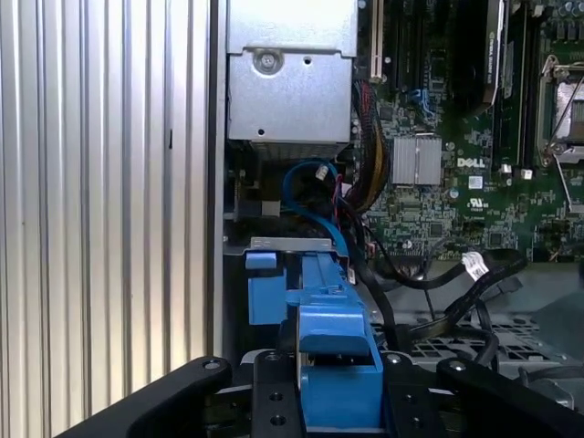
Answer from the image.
Compare the depth of pixel x=258, y=91 and pixel x=545, y=142. Which is farther?
pixel x=545, y=142
What's the distance from my viewpoint to pixel x=115, y=359? [mm]
360
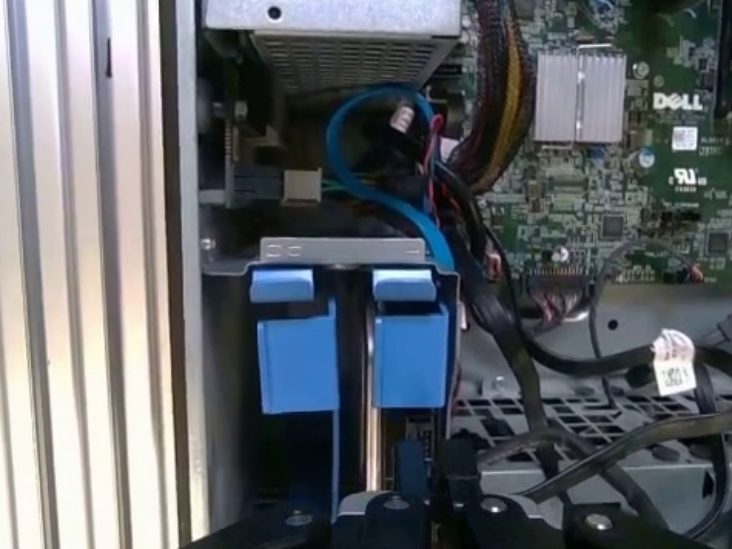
Compare the depth of pixel x=446, y=170 and pixel x=16, y=538. Which is farther?
pixel x=16, y=538
What's the distance from my viewpoint to pixel x=100, y=168? [mm]
315
